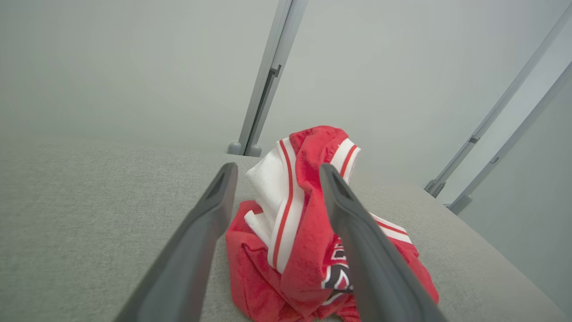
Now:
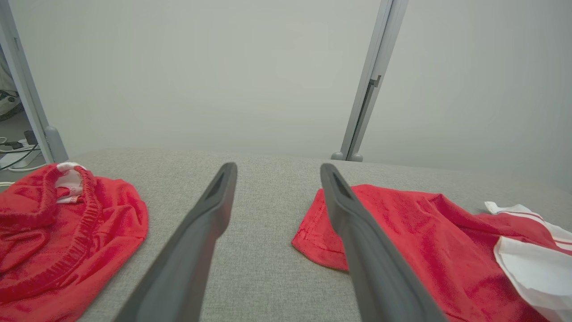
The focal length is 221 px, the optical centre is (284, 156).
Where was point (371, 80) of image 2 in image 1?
[271, 69]
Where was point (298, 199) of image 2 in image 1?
[139, 210]
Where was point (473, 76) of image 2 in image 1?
[363, 80]
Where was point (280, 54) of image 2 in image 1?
[163, 19]
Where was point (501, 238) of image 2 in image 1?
hidden
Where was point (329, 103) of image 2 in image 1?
[225, 88]
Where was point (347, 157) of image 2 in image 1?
[246, 148]
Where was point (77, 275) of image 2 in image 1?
out of view
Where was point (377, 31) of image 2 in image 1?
[279, 16]
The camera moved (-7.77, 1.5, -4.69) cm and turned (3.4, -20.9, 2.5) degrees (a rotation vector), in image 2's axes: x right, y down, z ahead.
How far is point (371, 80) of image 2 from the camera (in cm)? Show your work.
Match in image 1: (271, 69)
Lens distortion: small
Without the rotation = (271, 69) rotated by (-3.4, 20.9, -2.5) degrees = (349, 79)
Parallax in x = 349 − 371 = -22 px
Pixels from centre = 349 − 284 = 65 px
Depth = (focal length × move right − pixels from centre × move ahead) ÷ parallax = (221 × (-7.77) − 65 × (-4.69)) ÷ (-22) = (-1717.17 − (-304.85)) ÷ (-22) = -1412.32 ÷ (-22) = 64.2 cm
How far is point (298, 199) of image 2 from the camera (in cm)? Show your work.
Match in image 1: (139, 210)
Lens distortion: small
Without the rotation = (139, 210) rotated by (-3.4, 20.9, -2.5) degrees = (237, 219)
Parallax in x = 237 − 298 = -61 px
Pixels from centre = 237 − 284 = -47 px
Depth = (focal length × move right − pixels from centre × move ahead) ÷ parallax = (221 × (-7.77) − (-47) × (-4.69)) ÷ (-61) = (-1717.17 − 220.43) ÷ (-61) = -1937.6 ÷ (-61) = 31.8 cm
